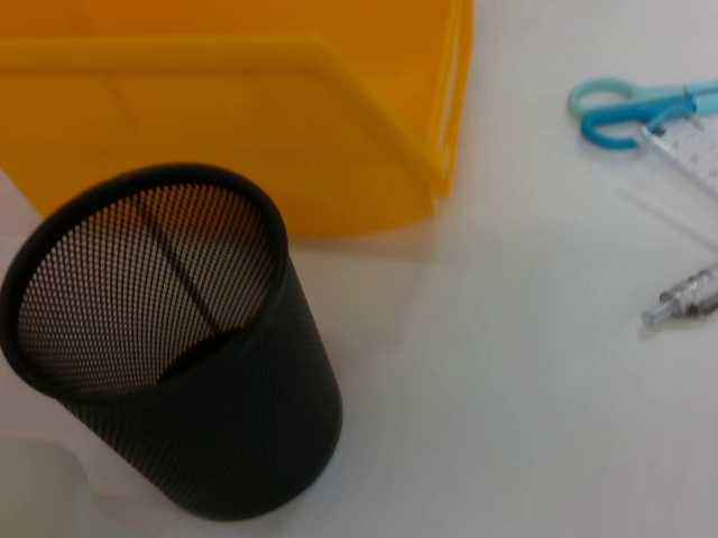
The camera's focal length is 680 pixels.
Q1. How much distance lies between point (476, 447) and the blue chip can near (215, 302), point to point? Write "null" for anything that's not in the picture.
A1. null

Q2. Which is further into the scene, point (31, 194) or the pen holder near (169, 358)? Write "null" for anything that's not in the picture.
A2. Point (31, 194)

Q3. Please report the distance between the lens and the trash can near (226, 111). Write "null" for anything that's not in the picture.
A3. 246 millimetres

